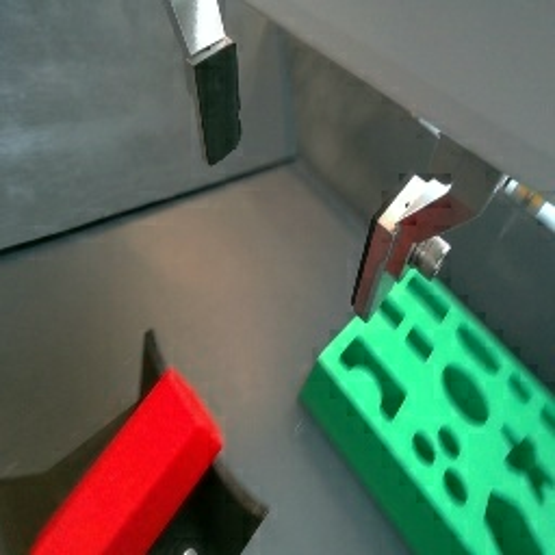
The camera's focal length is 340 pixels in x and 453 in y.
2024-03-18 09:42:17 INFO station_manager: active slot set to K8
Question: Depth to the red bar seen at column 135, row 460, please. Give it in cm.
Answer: approximately 18.0 centimetres

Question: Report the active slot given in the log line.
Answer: The active slot is K8.

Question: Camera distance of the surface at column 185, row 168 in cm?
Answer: approximately 44.9 centimetres

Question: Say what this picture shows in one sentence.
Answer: A close-up view from a gripper's camera shows a red block in a dark holder and a green block with variously shaped cutouts on a grey surface.

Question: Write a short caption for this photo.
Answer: Gripper above red and green blocks

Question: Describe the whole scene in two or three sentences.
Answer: A green block with round, rectangular and irregular cutouts sits on a grey surface at the lower right, and a bright red block in a dark holder is at the lower left. Two gripper fingers reach in from the top and right, one with a dark tip and the other with a reddish-brown, metallic look. Grey walls or panels enclose the background.

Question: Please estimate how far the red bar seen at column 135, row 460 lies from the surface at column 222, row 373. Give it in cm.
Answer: approximately 14.7 centimetres

